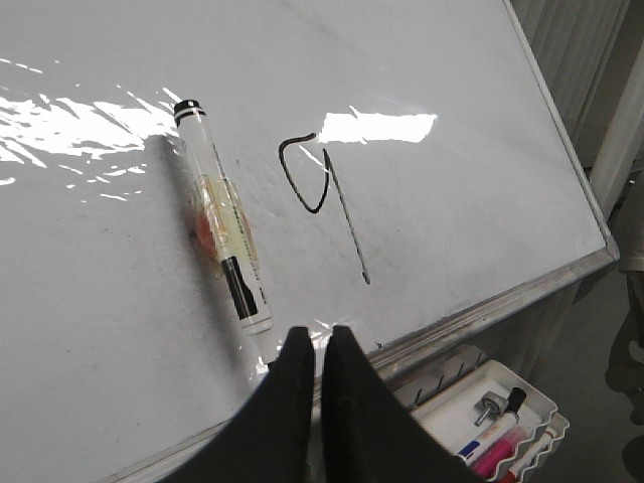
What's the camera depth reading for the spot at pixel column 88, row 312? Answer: Around 19.2 centimetres.
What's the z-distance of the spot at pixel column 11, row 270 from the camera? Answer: Around 18.1 centimetres.
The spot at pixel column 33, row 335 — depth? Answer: Around 17.9 centimetres.
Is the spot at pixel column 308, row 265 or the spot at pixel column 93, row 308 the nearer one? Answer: The spot at pixel column 93, row 308.
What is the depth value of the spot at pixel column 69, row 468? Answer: Around 17.4 centimetres.
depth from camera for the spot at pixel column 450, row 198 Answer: Around 41.3 centimetres.
